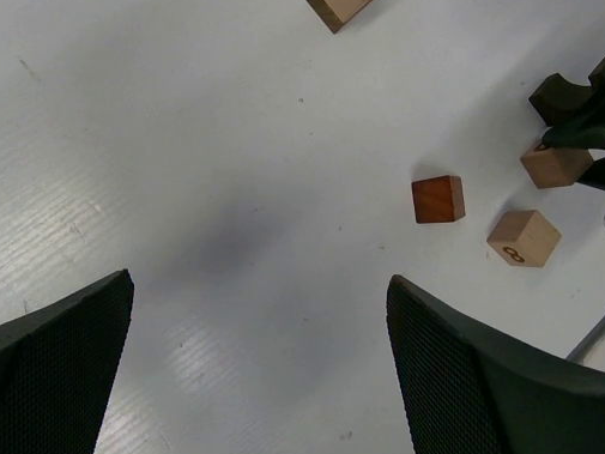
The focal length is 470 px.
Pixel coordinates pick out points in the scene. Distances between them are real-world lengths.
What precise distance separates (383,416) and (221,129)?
0.717 ft

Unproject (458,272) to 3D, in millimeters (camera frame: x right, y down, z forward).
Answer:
(112, 33, 345)

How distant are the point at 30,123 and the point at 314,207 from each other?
0.17 meters

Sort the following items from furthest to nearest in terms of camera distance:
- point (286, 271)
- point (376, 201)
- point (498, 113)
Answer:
point (498, 113), point (376, 201), point (286, 271)

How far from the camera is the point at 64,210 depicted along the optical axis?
25.5 cm

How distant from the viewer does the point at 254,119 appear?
0.29 meters

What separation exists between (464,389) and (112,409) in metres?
0.23

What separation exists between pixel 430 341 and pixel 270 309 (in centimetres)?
19.7

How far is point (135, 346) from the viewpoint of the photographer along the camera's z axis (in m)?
0.27

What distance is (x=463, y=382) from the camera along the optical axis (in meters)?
0.09

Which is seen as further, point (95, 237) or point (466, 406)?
point (95, 237)

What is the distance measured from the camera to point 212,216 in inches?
11.19

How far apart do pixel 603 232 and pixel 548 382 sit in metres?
0.39

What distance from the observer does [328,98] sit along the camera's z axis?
1.027 feet

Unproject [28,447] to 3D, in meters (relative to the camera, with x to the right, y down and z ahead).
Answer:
(-0.053, 0.042, 0.086)

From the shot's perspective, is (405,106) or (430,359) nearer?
(430,359)

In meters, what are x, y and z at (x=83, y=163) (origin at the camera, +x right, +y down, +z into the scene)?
(-0.125, -0.036, 0.259)

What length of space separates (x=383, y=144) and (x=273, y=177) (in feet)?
0.27

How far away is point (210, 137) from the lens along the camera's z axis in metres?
0.28

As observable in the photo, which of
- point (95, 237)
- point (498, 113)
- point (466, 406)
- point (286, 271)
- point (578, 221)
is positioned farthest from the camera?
point (578, 221)

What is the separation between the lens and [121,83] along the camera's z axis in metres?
0.27

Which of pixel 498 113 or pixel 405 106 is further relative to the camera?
pixel 498 113

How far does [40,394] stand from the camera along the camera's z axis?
9.0cm
